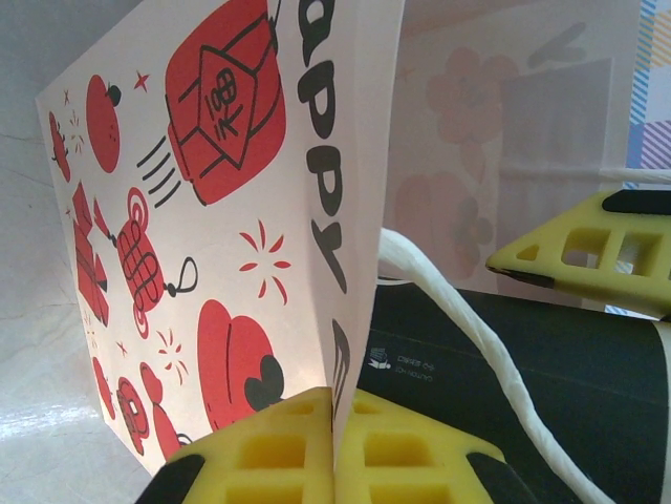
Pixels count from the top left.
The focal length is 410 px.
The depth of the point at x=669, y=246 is 9.5 cm.
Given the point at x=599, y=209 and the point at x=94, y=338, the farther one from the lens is the point at x=94, y=338.
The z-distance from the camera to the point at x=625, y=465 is 7.2 cm.
